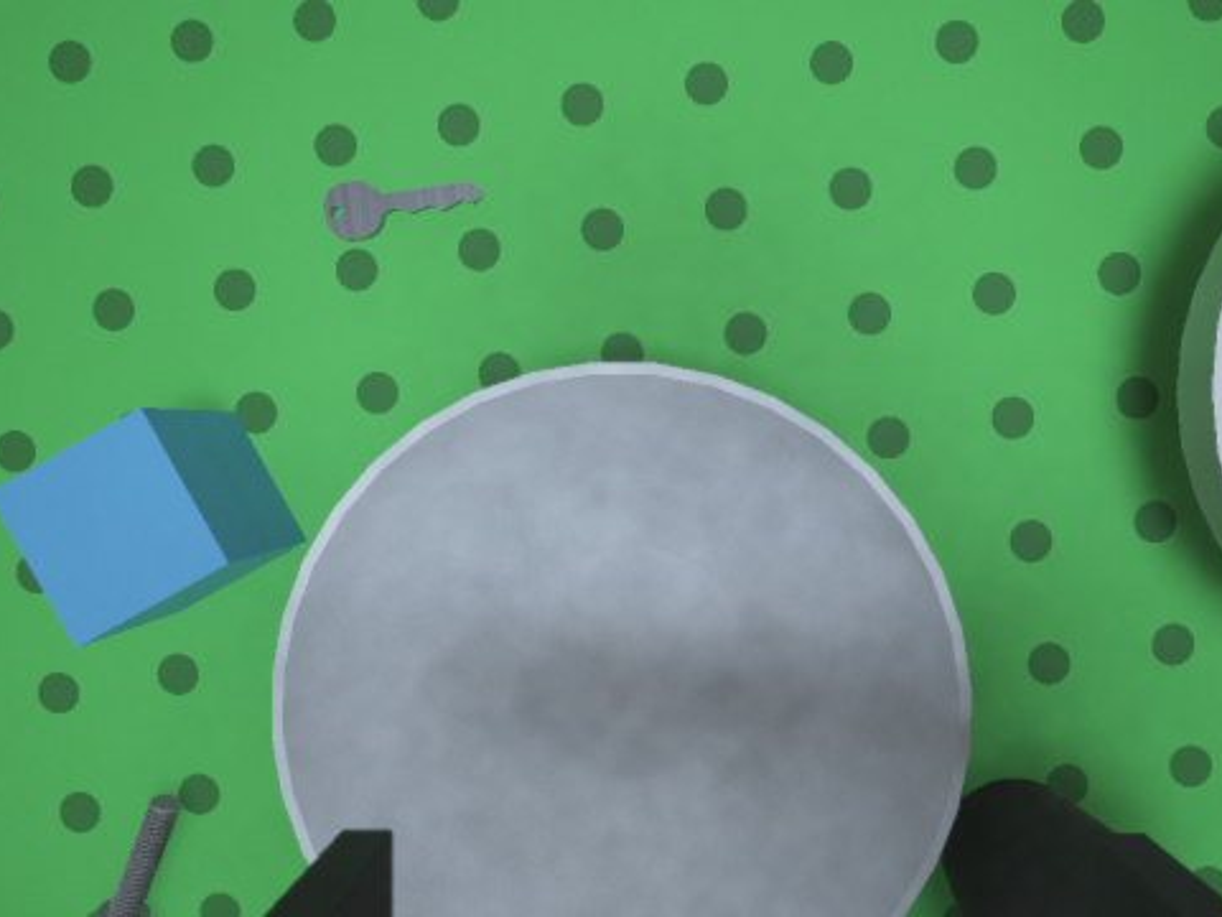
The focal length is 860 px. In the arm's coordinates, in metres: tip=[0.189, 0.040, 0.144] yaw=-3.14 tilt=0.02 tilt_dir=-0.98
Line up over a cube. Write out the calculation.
Cube: pixel (146, 518)
Where the gripper would land: (713, 649)
Offset right in the image: about -0.156 m
Offset up in the image: about 0.046 m
Image right, in the arm's axes = (cos(yaw), sin(yaw)) = (cos(-3.14), sin(-3.14)) = (-1.000, -0.002)
Image up, in the arm's axes = (-sin(yaw), cos(yaw)) = (0.002, -1.000)
Move = offset right * image right + offset up * image up = -0.156 * (-1.000, -0.002) + 0.046 * (0.002, -1.000) = (0.156, -0.046) m
Goal = tip + move = (0.189, 0.040) + (0.156, -0.046) = (0.345, -0.006) m
Distance to move = sqrt(0.156^2 + (-0.046)^2) = 0.163 m
Lined up before the move (within 0.02 m)? 0.163 >= 0.02, so no
